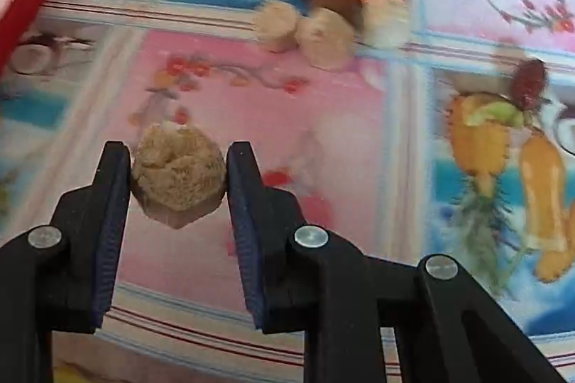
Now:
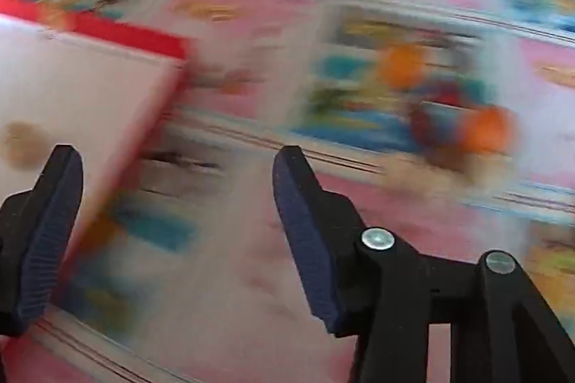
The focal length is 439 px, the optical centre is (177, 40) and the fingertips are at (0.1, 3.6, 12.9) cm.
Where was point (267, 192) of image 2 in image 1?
[139, 57]
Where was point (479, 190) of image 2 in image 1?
[375, 41]
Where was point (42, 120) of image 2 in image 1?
out of view
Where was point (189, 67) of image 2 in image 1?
out of view
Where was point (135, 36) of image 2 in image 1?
out of view
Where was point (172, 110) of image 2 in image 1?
out of view
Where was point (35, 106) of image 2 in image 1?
out of view
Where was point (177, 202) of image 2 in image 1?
[51, 80]
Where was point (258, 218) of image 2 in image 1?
[131, 84]
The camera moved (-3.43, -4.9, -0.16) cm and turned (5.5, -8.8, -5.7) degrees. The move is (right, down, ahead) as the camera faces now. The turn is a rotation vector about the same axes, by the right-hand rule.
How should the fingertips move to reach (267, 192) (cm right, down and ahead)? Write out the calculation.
Match in image 1: (139, 57)
Lens distortion: too large to triangulate
Depth ≈ 21.1 cm
Right of the camera ≈ 4.6 cm
Down from the camera ≈ 7.8 cm
From the fingertips = (right, down, depth) - fingertips = (4.6, 7.8, 21.1) - (0.1, 3.6, 12.9) = (4.5, 4.2, 8.2) cm
If I closed now, would that point be between the fingertips? no
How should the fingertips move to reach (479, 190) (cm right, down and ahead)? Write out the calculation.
Match in image 1: (375, 41)
Lens distortion: too large to triangulate
Depth ≈ 17.8 cm
Right of the camera ≈ 15.7 cm
Down from the camera ≈ 7.8 cm
From the fingertips = (right, down, depth) - fingertips = (15.7, 7.8, 17.8) - (0.1, 3.6, 12.9) = (15.6, 4.2, 4.9) cm
If I closed now, would that point be between the fingertips? no
